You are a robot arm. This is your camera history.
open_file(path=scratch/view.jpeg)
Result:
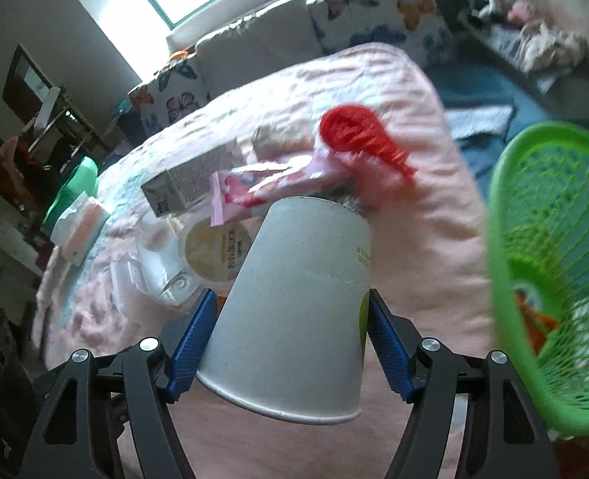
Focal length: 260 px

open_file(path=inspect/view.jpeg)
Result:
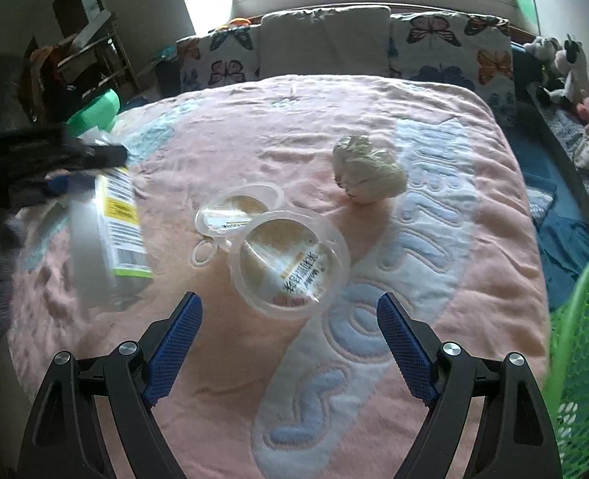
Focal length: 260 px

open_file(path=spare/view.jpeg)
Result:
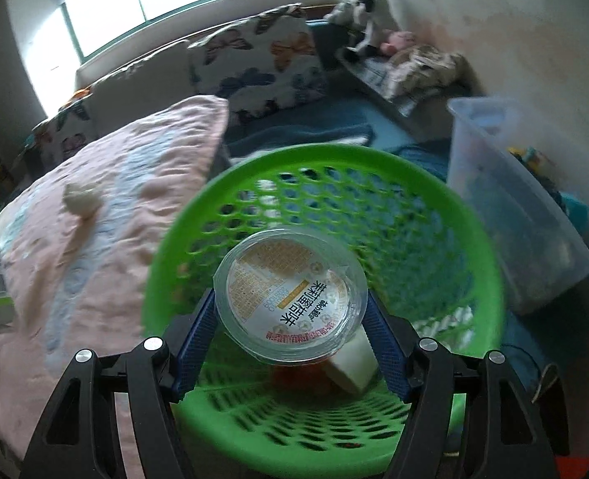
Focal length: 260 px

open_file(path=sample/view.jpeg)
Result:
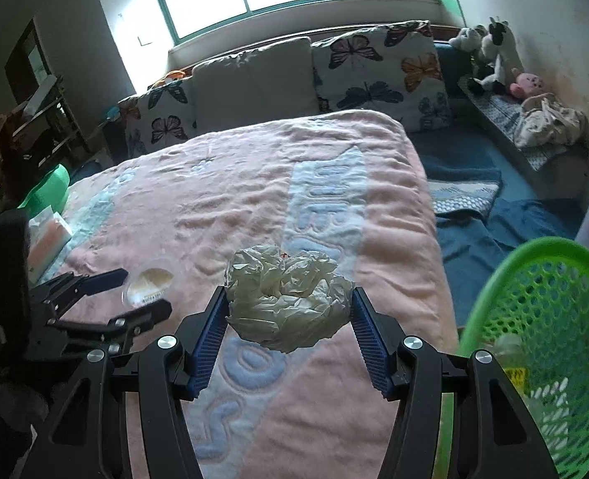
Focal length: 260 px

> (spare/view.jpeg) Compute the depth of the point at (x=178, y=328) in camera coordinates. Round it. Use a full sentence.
The distance between the lens and the point at (x=178, y=328) is 3 inches.
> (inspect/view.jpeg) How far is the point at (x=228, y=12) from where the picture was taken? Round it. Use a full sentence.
Along the camera's viewing axis, the point at (x=228, y=12) is 50 inches out.
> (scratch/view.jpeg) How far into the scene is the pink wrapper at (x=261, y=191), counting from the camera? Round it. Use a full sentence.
The camera is separated from the pink wrapper at (x=261, y=191) by 7 inches.
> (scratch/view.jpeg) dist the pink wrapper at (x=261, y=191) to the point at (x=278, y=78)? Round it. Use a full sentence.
From the pink wrapper at (x=261, y=191) to the point at (x=278, y=78) it is 15 inches.
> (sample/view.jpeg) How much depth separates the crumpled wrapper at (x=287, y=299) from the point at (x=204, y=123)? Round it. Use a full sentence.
The camera's distance to the point at (x=204, y=123) is greater than its distance to the crumpled wrapper at (x=287, y=299) by 38 inches.
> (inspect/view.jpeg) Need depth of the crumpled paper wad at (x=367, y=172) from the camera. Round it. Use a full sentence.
From the lens, the crumpled paper wad at (x=367, y=172) is about 7 inches away.
